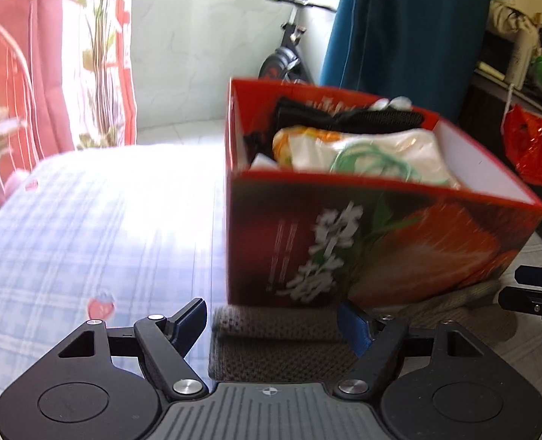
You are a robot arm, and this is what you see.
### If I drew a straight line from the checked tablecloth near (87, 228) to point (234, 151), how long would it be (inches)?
8.5 inches

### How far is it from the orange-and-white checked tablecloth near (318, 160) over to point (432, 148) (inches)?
orange-and-white checked tablecloth not visible

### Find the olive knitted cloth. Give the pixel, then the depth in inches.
(276, 344), 6.5 inches

